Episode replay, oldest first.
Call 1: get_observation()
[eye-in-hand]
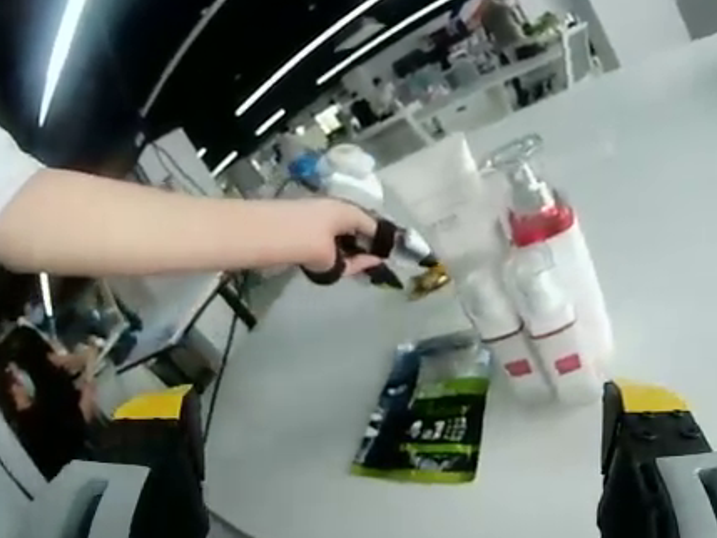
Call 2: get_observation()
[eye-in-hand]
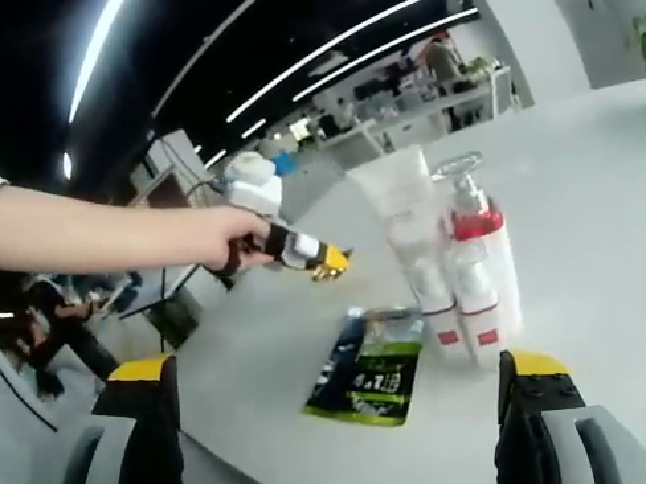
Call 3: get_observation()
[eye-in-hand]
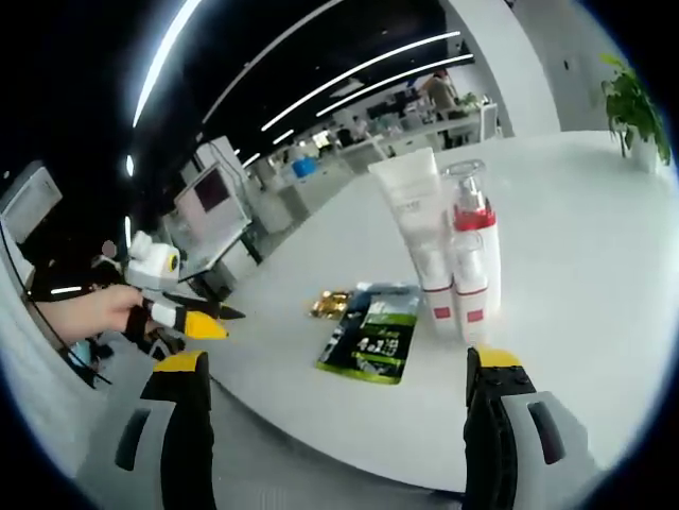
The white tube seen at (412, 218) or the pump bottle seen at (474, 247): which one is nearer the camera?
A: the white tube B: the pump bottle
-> B
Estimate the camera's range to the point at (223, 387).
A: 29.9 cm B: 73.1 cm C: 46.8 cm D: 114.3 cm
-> A
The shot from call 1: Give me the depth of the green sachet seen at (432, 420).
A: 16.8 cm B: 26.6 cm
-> B
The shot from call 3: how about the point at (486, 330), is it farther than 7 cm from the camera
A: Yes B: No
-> A
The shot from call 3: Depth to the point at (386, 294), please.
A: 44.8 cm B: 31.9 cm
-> B
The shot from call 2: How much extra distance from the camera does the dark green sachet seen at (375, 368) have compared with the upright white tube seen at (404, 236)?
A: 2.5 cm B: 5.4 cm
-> B
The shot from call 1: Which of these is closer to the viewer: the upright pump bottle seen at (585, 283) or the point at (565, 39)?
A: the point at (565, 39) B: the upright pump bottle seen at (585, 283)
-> B
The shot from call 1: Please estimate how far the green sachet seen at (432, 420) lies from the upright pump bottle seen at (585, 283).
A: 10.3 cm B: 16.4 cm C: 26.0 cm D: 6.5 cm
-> B
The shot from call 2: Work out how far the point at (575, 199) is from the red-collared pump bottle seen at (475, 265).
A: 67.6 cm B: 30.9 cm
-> B
